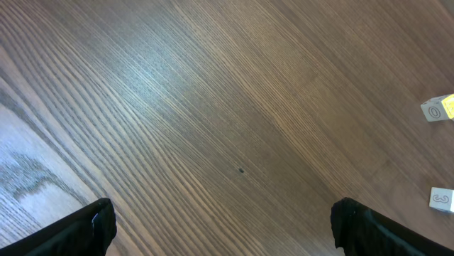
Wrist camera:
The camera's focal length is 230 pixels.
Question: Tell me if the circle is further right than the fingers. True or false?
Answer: true

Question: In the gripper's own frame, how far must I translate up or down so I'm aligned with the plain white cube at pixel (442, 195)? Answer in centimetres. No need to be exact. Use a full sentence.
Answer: The up/down move of the end effector in its own frame that lines it up with the plain white cube at pixel (442, 195) is 16 centimeters down.

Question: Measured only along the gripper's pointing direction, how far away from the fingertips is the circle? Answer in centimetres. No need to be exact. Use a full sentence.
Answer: The axial distance from the jaws to the circle is 25 centimeters.

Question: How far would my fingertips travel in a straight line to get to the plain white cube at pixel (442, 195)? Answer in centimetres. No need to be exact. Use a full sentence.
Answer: The straight-line distance between the gripper tips and the plain white cube at pixel (442, 195) is 40 centimeters.

